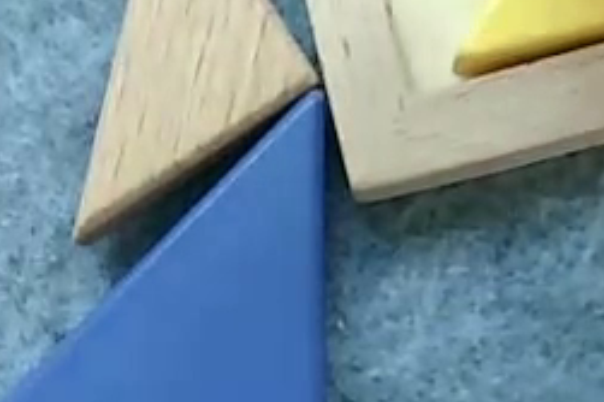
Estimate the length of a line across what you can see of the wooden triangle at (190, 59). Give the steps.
Real size ≈ 2.3 cm
Endpoints: (116, 42), (310, 88)
Apparent size = √((310 − 116)² + (88 − 42)²) = 199 px
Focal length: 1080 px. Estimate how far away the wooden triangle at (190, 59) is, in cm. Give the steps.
Depth = focal length × real size ÷ apparent size = 1080 × 2.3 ÷ 199 = 12.5 cm
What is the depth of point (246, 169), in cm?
12.3
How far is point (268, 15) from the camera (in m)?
0.12
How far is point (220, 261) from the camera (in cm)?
12.3
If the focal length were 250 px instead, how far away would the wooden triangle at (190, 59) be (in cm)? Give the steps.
Depth = focal length × real size ÷ apparent size = 250 × 2.3 ÷ 199 = 2.9 cm
